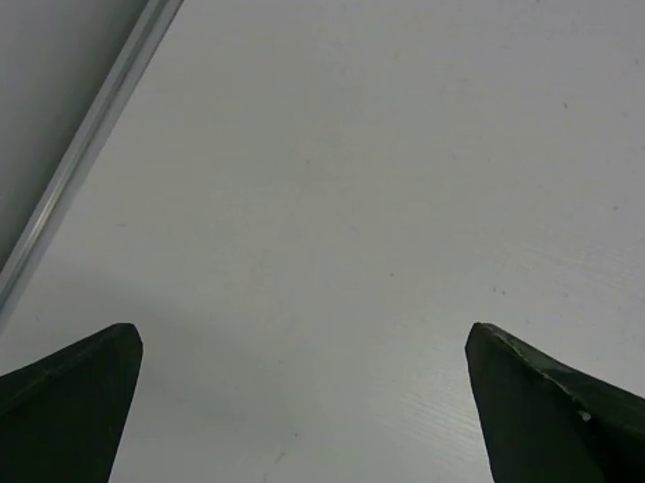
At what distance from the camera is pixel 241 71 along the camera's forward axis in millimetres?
509

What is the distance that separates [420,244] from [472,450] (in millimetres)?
172

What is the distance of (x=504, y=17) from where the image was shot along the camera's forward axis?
1.695 ft

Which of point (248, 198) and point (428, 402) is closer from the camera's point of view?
point (428, 402)

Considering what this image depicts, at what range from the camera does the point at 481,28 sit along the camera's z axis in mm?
514

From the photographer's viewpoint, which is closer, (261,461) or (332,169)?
(261,461)

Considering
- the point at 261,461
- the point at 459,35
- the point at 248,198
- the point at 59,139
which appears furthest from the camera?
the point at 59,139

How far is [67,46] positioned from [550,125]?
18.40 inches

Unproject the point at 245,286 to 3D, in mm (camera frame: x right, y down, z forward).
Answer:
(-64, 38, 456)

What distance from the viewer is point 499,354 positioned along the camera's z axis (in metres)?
0.123

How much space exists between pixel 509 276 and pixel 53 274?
1.268 ft

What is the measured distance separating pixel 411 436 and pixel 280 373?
0.379 feet

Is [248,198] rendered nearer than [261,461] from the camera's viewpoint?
No

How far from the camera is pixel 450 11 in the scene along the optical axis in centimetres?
52.0

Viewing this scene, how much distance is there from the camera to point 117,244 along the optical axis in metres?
0.469

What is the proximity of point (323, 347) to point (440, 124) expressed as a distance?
22.2cm

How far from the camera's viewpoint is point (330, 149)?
48.6cm

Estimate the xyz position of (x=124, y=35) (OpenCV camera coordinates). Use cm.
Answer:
(-21.7, -22.5, 60.7)

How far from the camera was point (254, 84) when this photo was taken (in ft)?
1.657

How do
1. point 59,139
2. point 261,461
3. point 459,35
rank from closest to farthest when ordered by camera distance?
point 261,461
point 459,35
point 59,139

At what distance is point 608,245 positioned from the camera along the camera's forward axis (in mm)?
450

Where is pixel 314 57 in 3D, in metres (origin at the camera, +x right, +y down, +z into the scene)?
(-0.008, -0.168, 0.510)

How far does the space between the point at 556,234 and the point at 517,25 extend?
0.665 feet
